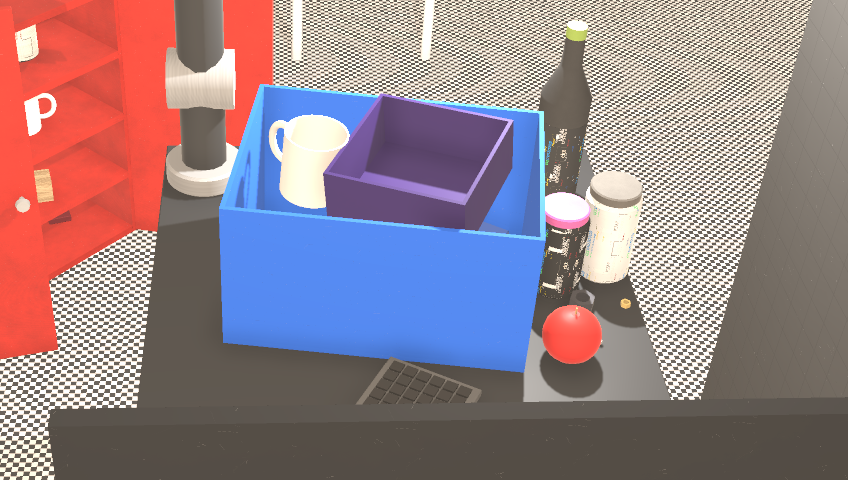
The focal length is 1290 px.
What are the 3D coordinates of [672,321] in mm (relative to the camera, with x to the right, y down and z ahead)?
(568, 186, 2938)

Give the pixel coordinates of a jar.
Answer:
(563,244)

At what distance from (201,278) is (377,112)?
34.2cm

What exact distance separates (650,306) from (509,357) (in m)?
1.357

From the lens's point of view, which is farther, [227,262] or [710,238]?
[710,238]

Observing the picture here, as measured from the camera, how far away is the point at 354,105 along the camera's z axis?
1810 mm

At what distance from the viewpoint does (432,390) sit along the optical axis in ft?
5.361

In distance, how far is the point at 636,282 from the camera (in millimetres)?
3042

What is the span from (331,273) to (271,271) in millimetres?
76

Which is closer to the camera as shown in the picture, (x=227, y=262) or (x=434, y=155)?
(x=227, y=262)

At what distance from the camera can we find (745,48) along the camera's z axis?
157.81 inches

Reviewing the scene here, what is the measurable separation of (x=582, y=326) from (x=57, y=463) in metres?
0.804

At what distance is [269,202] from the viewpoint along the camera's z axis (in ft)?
6.307

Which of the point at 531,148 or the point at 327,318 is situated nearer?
the point at 327,318

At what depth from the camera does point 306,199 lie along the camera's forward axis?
1692mm

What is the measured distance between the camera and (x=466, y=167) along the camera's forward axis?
1.750 metres

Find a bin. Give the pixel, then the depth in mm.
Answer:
[422, 164], 1757 mm

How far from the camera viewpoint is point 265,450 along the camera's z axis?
3.503ft

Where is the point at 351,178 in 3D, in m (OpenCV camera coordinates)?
(-0.091, -0.077, 1.613)
